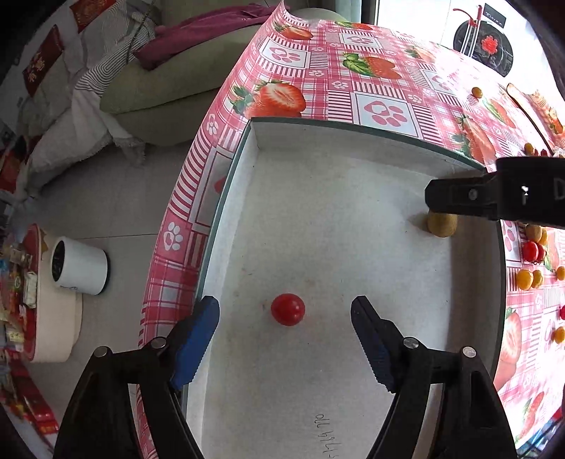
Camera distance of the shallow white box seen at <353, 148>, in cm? 15.7
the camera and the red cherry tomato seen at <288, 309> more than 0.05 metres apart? Yes
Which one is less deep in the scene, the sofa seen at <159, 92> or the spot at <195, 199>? spot at <195, 199>
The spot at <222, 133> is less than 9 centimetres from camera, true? No
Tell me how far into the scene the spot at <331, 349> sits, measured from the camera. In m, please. 0.126
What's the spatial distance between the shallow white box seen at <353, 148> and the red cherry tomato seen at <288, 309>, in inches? 5.1
